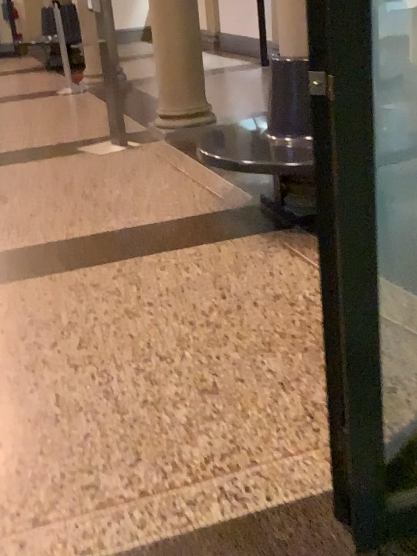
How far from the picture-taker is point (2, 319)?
3.81m

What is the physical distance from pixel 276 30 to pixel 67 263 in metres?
1.62

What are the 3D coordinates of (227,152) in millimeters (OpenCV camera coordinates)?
(96, -650, 4488)

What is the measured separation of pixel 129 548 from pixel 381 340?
2.87 ft

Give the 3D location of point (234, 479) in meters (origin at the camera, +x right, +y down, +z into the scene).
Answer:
(0.08, 0.58, 2.54)

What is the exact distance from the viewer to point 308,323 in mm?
3496

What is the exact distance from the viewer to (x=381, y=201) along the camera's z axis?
7.60 ft

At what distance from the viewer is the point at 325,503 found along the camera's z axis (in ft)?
7.80

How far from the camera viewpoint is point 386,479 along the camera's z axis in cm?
238

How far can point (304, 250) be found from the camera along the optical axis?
14.2 ft

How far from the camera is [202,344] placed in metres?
3.41

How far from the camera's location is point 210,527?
7.70 ft

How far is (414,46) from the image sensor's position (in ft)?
6.76

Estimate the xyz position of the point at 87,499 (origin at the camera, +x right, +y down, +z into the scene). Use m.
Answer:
(-0.34, 0.63, 2.51)
